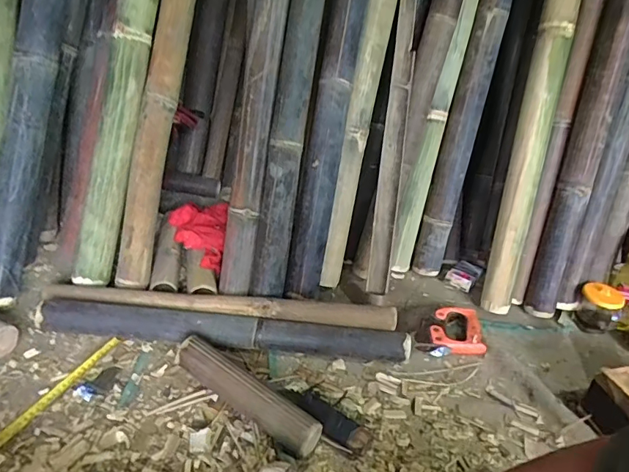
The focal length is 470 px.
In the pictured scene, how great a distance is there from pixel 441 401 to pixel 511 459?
0.429ft

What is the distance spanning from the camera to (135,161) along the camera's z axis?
0.893 m

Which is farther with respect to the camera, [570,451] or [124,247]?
[124,247]

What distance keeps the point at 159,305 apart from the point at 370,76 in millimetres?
599

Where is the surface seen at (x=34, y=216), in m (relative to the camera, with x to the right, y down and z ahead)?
(-0.528, -0.037, 0.896)

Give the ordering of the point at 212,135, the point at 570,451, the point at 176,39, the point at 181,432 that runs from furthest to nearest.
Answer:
1. the point at 212,135
2. the point at 176,39
3. the point at 181,432
4. the point at 570,451

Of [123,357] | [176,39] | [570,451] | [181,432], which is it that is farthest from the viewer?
[176,39]

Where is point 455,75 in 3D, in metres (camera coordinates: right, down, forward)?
(0.291, -0.332, 0.978)

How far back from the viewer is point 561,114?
37.33 inches

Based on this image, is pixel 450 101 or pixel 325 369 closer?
pixel 325 369

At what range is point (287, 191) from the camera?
34.48 inches

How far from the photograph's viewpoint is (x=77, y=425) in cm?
69.4

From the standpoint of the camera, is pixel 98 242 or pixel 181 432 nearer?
pixel 181 432

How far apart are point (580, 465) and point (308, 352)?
53.1cm

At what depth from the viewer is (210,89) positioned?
1.338 metres

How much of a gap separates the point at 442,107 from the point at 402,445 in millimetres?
655

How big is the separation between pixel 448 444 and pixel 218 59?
1.113 metres

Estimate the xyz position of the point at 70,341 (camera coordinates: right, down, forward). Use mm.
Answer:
(-427, 185, 829)

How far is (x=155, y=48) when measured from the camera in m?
0.897

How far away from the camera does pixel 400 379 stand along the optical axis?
83.1 centimetres

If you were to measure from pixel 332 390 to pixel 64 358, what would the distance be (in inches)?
17.87

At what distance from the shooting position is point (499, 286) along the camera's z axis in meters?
0.996

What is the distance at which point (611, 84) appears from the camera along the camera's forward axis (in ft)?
2.920
